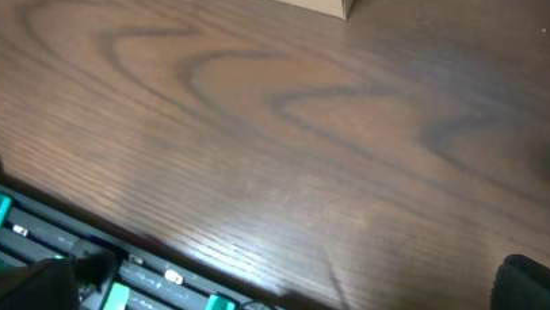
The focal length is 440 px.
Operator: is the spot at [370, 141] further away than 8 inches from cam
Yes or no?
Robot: Yes
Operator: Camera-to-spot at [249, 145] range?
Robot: 15.7 inches
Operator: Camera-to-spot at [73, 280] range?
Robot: 4.0 inches
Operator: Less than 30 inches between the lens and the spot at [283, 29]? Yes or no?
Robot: Yes
